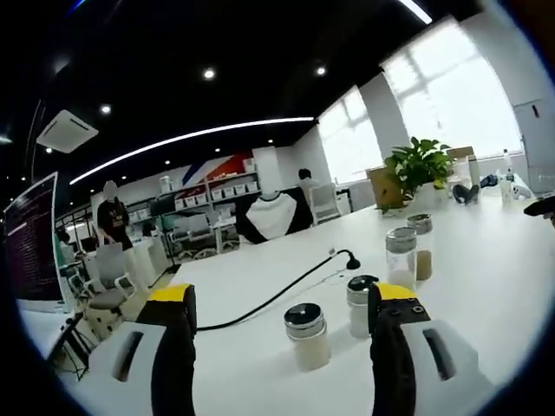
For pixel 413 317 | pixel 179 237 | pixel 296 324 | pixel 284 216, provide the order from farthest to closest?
pixel 179 237
pixel 284 216
pixel 296 324
pixel 413 317

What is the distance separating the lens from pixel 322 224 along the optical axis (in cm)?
104.7

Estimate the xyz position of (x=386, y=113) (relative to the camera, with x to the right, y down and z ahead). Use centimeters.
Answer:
(159.4, -142.9, 224.3)

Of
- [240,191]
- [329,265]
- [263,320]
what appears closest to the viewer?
[263,320]

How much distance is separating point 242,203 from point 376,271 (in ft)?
3.09

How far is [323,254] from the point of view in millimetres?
581

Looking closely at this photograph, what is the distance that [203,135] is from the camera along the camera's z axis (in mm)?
3943

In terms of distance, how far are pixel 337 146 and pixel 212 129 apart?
2680 millimetres

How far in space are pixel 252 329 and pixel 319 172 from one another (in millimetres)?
4649

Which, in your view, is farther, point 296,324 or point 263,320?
point 263,320

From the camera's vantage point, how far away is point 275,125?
4.53m

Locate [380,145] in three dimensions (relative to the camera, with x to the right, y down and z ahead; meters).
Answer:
(1.591, -1.002, 2.585)

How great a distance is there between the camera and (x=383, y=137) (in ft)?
8.07

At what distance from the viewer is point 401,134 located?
2112 millimetres

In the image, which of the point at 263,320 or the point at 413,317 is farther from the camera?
the point at 263,320

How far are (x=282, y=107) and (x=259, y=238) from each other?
3.50m

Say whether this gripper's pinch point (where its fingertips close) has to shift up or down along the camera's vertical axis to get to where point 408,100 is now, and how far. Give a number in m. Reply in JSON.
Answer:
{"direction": "up", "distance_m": 1.538}

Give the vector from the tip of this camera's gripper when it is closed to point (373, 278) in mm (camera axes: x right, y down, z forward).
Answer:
(119, 43, 79)

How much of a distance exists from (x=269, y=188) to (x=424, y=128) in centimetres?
404.4

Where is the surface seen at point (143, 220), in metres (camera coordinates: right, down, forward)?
(-3.904, 0.404, 3.993)

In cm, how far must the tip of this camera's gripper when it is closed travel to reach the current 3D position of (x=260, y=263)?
53.6

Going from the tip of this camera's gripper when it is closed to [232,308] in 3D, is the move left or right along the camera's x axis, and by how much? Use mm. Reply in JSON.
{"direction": "left", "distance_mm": 110}

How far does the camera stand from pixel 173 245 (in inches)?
153.55

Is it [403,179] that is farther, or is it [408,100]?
[408,100]

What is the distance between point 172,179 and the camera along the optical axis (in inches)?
171.77

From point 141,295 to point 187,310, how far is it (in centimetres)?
298.7

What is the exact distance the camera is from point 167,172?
14.476ft
